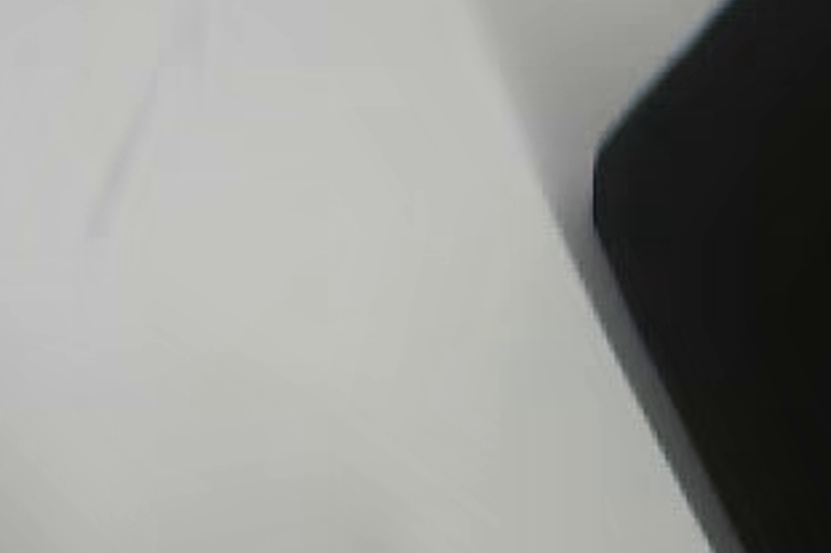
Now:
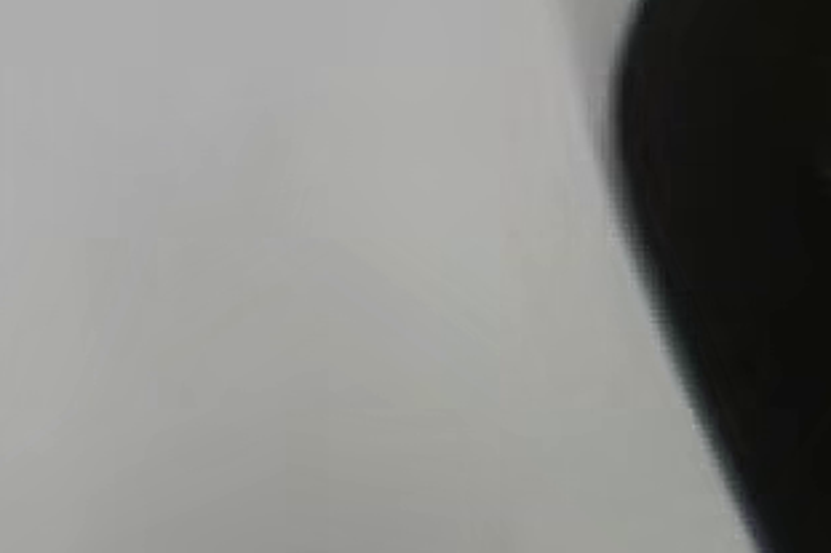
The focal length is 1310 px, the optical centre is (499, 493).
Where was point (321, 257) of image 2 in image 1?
[156, 455]
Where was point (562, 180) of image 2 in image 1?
[466, 355]
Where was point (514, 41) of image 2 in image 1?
[384, 177]
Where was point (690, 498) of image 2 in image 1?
out of view
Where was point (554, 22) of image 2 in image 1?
[431, 157]
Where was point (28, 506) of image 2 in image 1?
out of view
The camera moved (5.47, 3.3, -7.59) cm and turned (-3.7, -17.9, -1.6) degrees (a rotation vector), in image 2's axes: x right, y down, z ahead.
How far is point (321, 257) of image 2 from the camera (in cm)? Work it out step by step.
Match in image 1: (156, 455)
Lens distortion: small
With the camera's turn undone = (156, 455) rotated by (3.7, 17.9, 1.6) degrees = (575, 368)
Shift in x = 575 − 321 = 254 px
Pixels from centre = 575 − 499 = 76 px
Depth = (focal length × move right − pixels from centre × move ahead) / shift = (1310 × 5.47 − 76 × (-7.59)) / 254 = (7165.7 − (-576.84)) / 254 = 7742.54 / 254 = 30.5 cm
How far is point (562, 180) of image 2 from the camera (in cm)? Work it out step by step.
Match in image 1: (466, 355)
Lens distortion: small
With the camera's turn undone = (466, 355) rotated by (3.7, 17.9, 1.6) degrees = (893, 265)
Shift in x = 893 − 562 = 331 px
Pixels from centre = 893 − 499 = 394 px
Depth = (focal length × move right − pixels from centre × move ahead) / shift = (1310 × 5.47 − 394 × (-7.59)) / 331 = (7165.7 − (-2990.46)) / 331 = 10156.16 / 331 = 30.7 cm
